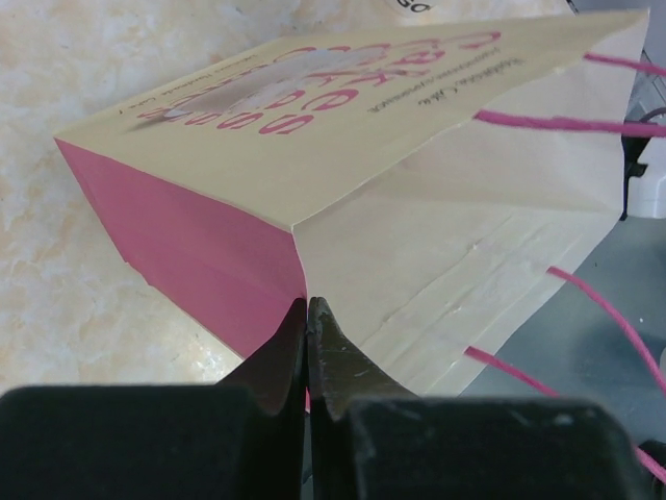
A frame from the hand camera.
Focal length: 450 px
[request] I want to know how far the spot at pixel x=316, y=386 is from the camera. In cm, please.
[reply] 7.9 cm
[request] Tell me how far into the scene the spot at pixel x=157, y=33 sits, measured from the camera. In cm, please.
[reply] 39.0 cm
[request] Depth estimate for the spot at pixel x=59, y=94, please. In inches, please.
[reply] 14.1 in
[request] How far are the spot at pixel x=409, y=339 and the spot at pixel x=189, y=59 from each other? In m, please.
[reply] 0.318 m
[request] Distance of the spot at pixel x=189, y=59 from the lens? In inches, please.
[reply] 15.8 in
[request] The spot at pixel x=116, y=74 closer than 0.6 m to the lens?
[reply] yes
